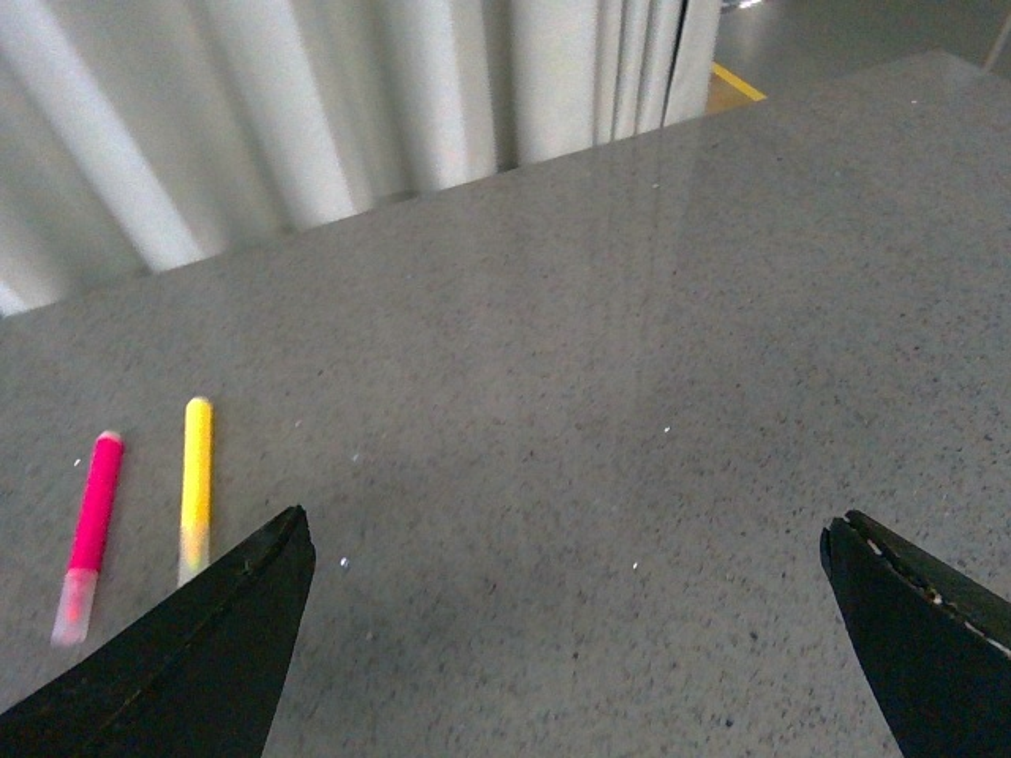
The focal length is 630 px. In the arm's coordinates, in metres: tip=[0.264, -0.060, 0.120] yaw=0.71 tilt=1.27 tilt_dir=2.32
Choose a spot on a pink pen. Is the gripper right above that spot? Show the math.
Pink pen: at (100, 490)
Spot straight below the gripper: below the image
Offset right in the image ≈ -0.277 m
Offset up in the image ≈ 0.154 m
Image right, in the arm's axes = (cos(yaw), sin(yaw)) = (cos(0.71), sin(0.71)) = (0.758, 0.652)
Image up, in the arm's axes = (-sin(yaw), cos(yaw)) = (-0.652, 0.758)
Move = offset right · image right + offset up · image up = -0.277 · (0.758, 0.652) + 0.154 · (-0.652, 0.758) = (-0.310, -0.064) m
Target = tip + move = (0.264, -0.060) + (-0.310, -0.064) = (-0.046, -0.124) m
Length of the move = √((-0.310)² + (-0.064)²) = 0.317 m
Lined up (within 0.02 m)? 0.317 ≥ 0.02, so no
